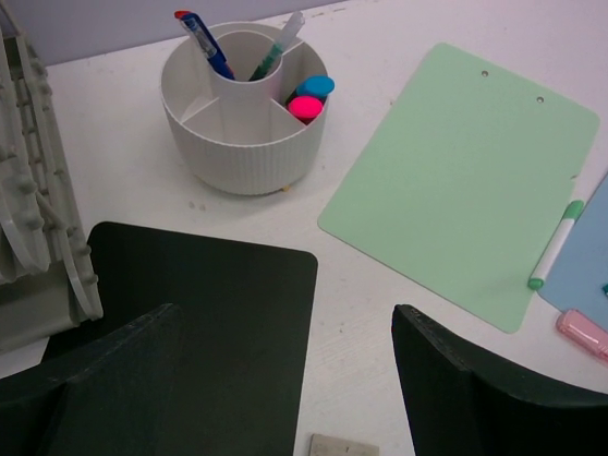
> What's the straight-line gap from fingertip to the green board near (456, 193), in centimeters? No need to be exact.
About 35 centimeters straight-line.
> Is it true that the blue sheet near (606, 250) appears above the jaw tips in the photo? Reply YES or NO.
YES.
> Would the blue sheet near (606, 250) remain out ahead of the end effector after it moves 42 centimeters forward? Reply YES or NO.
NO
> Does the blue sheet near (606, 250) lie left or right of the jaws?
Confirmed: right.
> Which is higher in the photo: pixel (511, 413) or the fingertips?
In the photo, the fingertips appear higher than pixel (511, 413).
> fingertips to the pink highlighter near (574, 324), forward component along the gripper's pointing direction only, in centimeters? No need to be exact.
12 centimeters or so.
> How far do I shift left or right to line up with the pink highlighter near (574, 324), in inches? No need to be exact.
It's 10 inches right.
